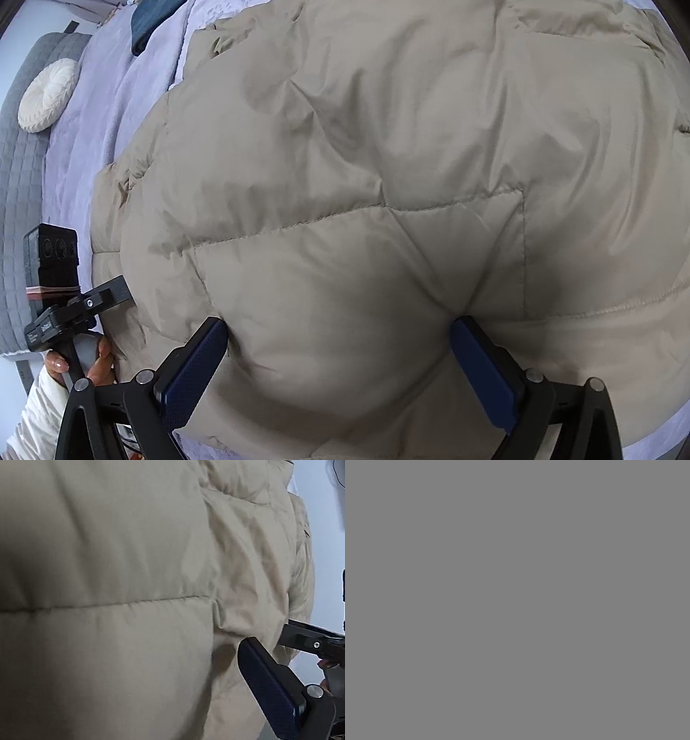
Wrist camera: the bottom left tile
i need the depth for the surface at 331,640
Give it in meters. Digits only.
0.187
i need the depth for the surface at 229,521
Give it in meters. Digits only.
0.123
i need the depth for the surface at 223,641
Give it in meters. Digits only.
0.126
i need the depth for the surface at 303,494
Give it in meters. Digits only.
1.302
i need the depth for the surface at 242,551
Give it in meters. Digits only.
0.126
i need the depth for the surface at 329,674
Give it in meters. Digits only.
0.241
